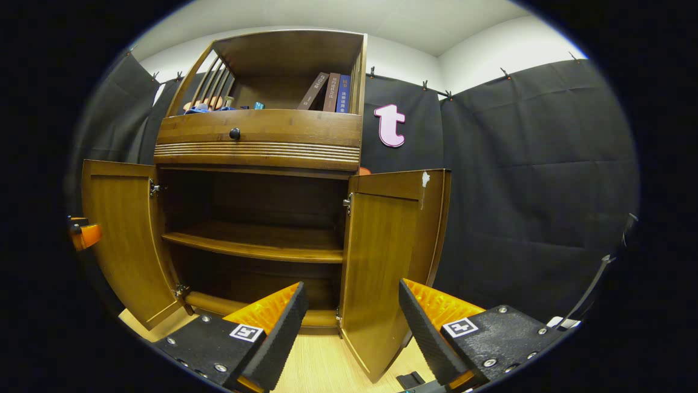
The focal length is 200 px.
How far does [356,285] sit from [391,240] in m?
0.21

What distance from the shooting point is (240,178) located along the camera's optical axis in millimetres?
769

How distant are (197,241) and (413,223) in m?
0.56

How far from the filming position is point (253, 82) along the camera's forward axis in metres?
0.73

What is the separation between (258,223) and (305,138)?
0.56 m

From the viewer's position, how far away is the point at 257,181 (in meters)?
0.79

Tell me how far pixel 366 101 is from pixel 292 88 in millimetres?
464

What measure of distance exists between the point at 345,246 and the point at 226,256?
697 mm

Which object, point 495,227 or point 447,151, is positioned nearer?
point 495,227

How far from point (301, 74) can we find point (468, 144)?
1.04 m

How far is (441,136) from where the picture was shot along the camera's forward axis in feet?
3.74

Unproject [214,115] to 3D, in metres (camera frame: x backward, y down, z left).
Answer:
(-0.352, -0.222, 0.330)

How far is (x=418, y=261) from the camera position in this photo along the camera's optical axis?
17.9cm

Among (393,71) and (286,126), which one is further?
(393,71)

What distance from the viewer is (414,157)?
3.571 ft

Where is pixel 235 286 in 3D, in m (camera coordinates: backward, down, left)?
(-0.633, 0.433, 0.479)

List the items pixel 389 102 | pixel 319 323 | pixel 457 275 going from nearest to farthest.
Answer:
pixel 319 323
pixel 457 275
pixel 389 102

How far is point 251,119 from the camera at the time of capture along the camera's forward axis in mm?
377

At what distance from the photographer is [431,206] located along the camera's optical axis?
16.9 cm

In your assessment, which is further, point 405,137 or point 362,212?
point 405,137

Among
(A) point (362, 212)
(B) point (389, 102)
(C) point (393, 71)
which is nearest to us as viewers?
(A) point (362, 212)

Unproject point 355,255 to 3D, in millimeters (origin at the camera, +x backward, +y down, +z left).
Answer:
(-399, 145, -13)

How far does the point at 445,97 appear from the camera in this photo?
3.970 feet
